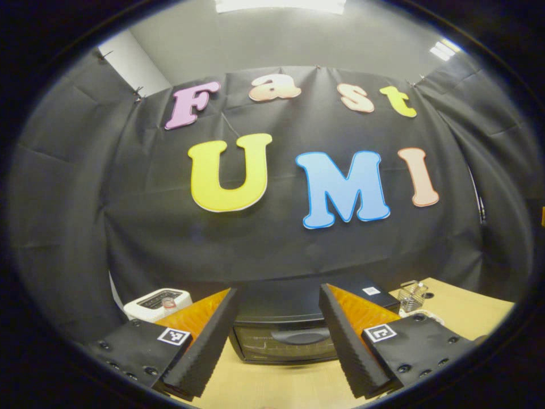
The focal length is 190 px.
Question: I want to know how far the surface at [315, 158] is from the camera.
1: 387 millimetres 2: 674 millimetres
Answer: 2

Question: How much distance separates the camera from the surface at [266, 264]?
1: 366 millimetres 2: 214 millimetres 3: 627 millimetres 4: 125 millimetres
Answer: 3

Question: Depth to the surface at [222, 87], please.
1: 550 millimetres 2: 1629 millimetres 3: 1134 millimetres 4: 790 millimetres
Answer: 4

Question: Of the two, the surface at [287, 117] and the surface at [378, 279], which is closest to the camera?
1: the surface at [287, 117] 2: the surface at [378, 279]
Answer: 2

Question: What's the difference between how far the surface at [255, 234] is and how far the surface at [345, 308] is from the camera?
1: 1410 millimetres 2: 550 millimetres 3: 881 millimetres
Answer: 2

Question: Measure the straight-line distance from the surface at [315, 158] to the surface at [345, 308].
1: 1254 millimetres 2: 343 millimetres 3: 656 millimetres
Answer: 3

